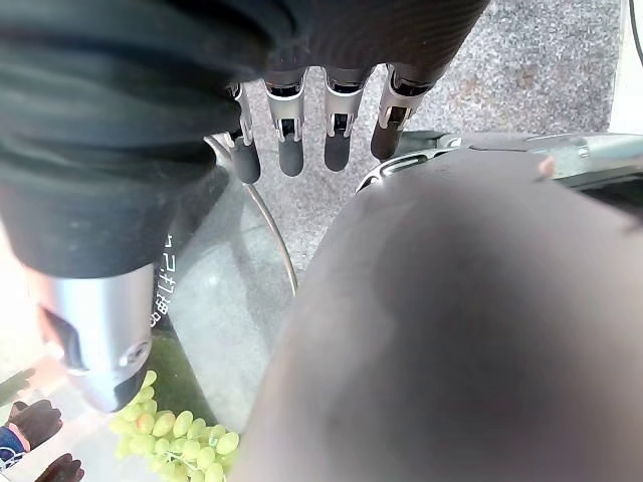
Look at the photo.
If I'm looking through this camera, how far away is the surface at (609, 174)?
0.137 m
Distance from the surface at (609, 174) to the surface at (341, 395)?
0.152 m
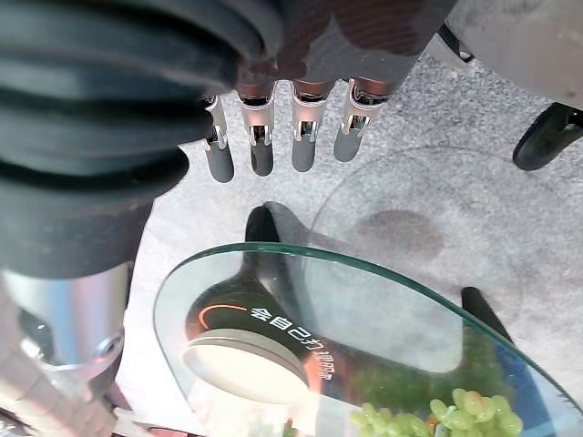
If I'm looking through this camera, how far away is the surface at (241, 274)?
0.348 m
Distance from the surface at (439, 143) to the surface at (241, 274)?
0.479 m
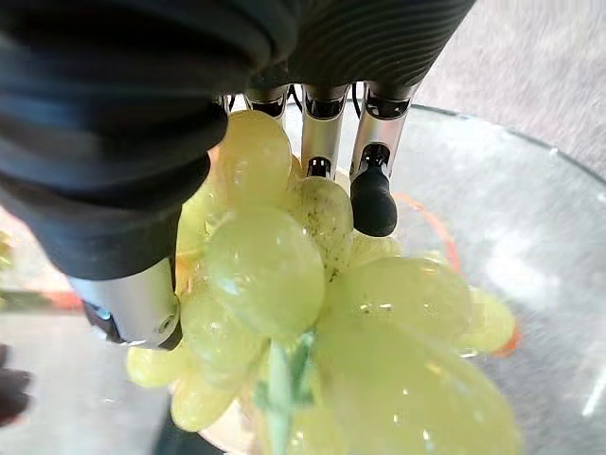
If I'm looking through this camera, how far away is the surface at (473, 105)?
0.576 m
Distance from the surface at (391, 407) to the surface at (314, 343)?
0.027 m
